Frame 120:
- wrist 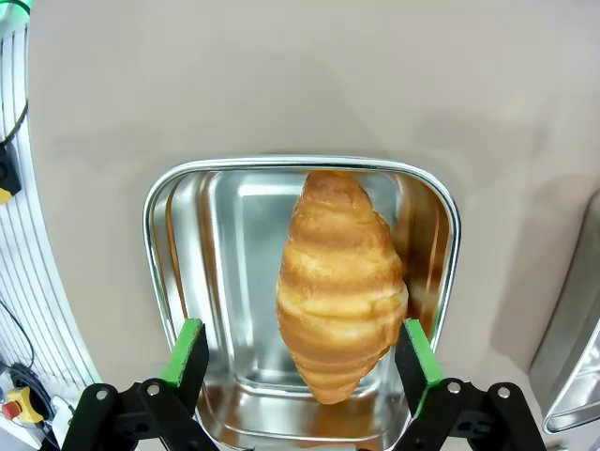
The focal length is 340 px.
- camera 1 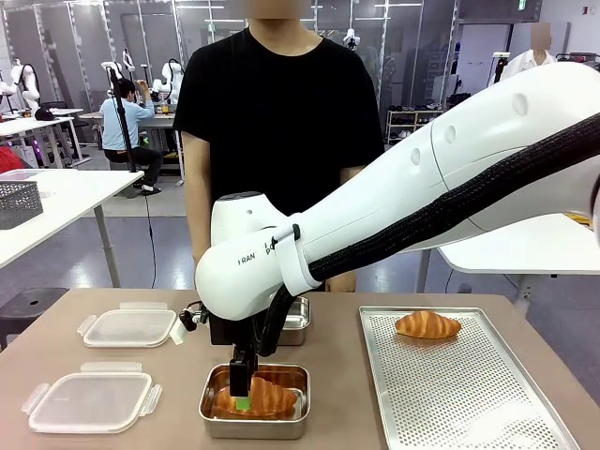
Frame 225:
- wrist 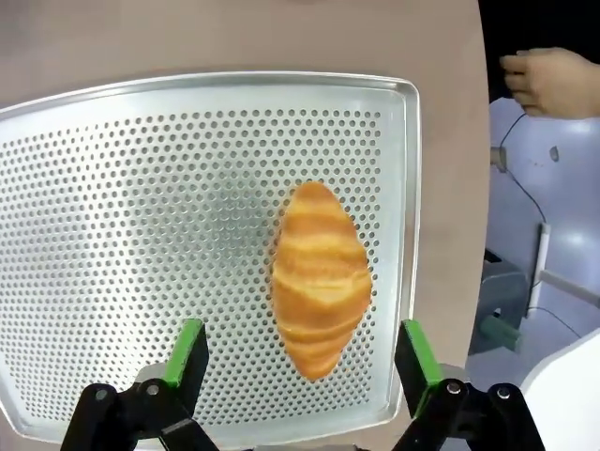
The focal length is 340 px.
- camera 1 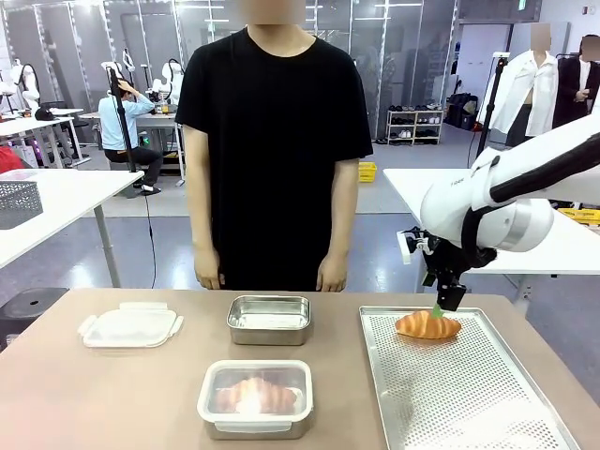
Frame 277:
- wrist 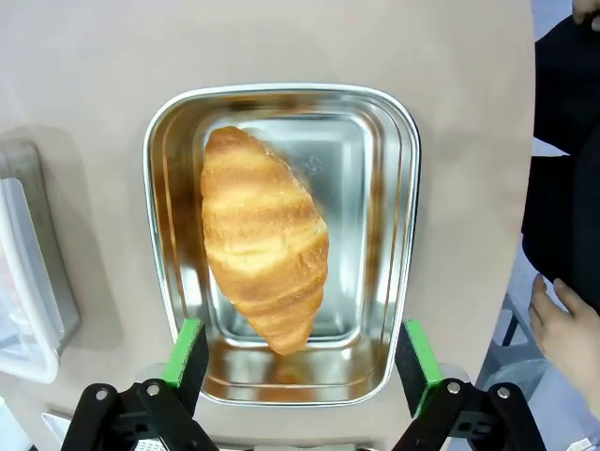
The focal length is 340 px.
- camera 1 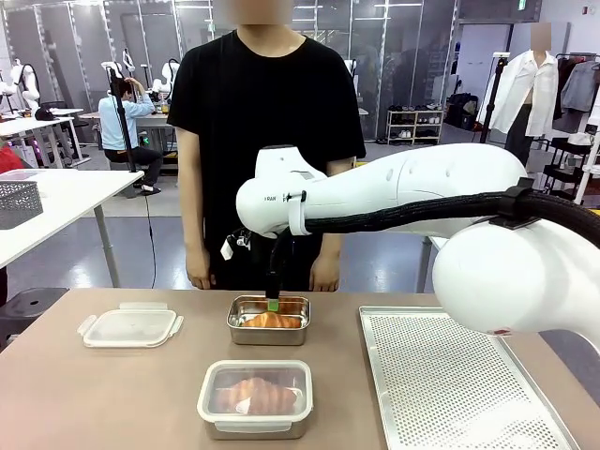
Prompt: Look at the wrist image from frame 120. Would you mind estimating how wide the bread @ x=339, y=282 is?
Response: 64 mm

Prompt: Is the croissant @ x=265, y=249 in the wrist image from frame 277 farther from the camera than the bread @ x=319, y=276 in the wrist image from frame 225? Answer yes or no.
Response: no

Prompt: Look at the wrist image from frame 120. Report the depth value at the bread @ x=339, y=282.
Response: 149 mm

